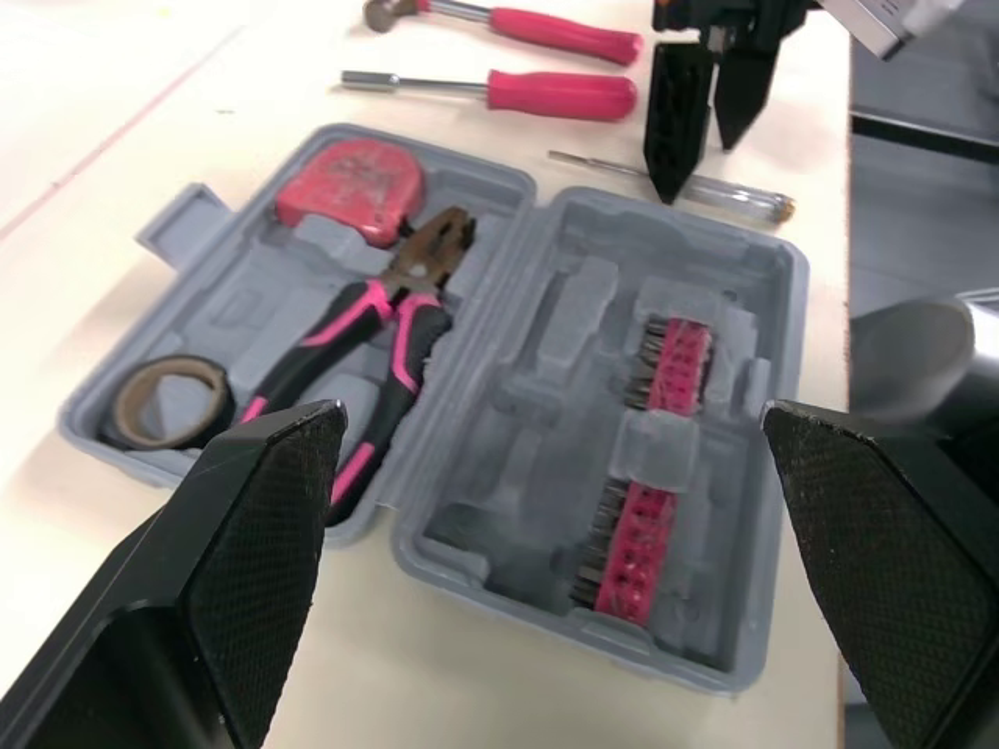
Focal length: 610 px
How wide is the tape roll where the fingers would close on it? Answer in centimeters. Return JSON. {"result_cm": 4.5}
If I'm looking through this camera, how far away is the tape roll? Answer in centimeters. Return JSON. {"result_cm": 21.8}
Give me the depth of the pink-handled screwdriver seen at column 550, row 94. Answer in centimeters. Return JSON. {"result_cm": 34.8}
